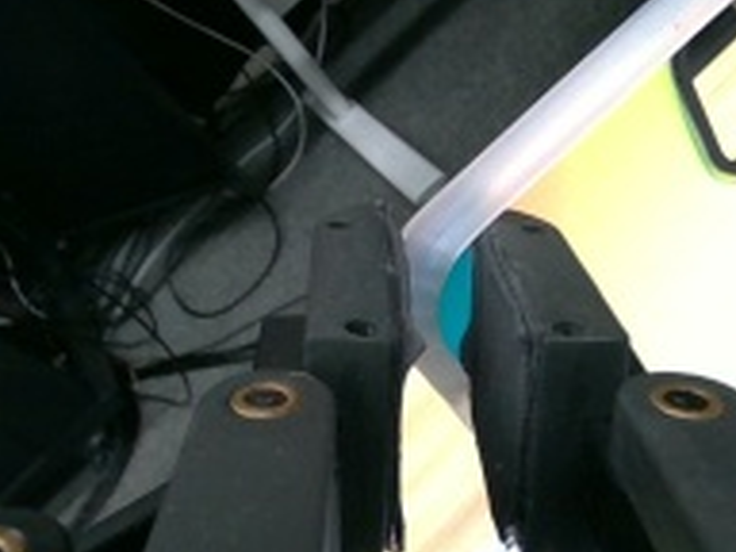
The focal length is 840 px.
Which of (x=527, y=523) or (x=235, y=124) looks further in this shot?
(x=235, y=124)

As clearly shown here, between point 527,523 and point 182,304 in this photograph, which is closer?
point 527,523

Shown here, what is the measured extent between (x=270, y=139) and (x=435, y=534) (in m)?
1.537

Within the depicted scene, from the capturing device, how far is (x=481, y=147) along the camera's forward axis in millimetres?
1353

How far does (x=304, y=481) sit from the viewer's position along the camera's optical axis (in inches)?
2.60

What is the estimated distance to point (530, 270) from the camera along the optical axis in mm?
90

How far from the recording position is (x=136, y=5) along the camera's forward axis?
1663 millimetres

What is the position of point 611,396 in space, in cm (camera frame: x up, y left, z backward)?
(-1.2, -2.3, -7.9)

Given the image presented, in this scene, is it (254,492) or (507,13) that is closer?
(254,492)

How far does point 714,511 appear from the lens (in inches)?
2.36

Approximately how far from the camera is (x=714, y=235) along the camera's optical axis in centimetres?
11.8

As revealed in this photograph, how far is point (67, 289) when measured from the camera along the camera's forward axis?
167.3 centimetres

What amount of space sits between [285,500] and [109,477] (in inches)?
56.09

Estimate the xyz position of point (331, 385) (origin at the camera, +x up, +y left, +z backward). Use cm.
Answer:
(-1.1, 0.4, -8.3)

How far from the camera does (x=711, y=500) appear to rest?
0.061m

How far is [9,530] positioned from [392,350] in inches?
1.47

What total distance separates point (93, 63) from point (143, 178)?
27.7 cm

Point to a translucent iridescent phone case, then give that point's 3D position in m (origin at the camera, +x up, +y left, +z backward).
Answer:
[722,258], at (0.003, -0.052, -0.122)
